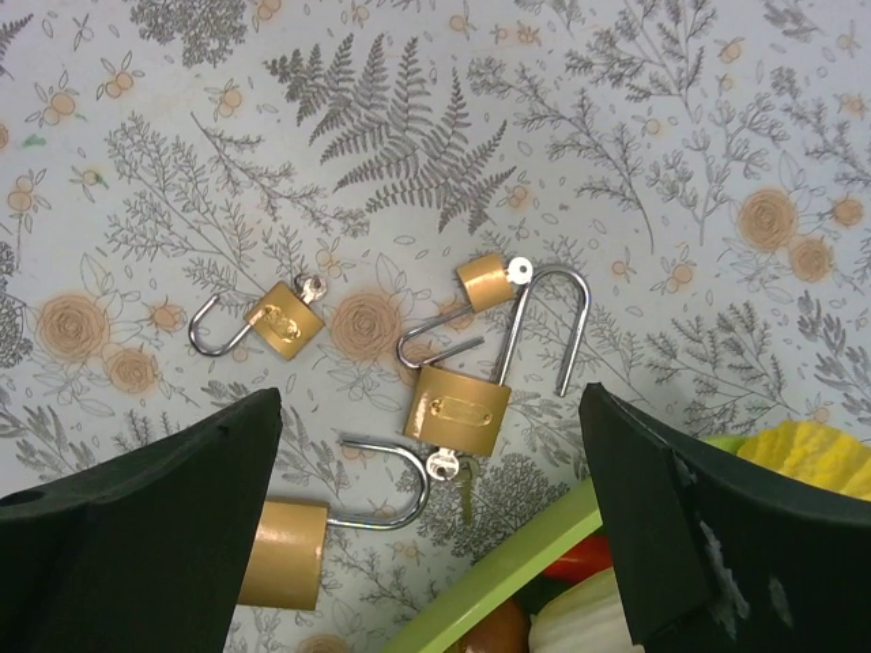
(1) How long is a straight line from the fingertips to the medium padlock located at 460,404? Use a full sentence.
Solution: The medium padlock located at 460,404 sits 17.1 cm from the gripper's fingertips.
(2) Is the green tray located at 516,578 at a distance of less than 7.2 cm from the tips of the gripper fingers? Answer yes or no.
Solution: No.
(3) What's the fingertip-to-target distance if the target is the tiny silver key located at 444,464? Use a full sentence.
Solution: Measured at the fingertips, my distance to the tiny silver key located at 444,464 is 19.3 cm.
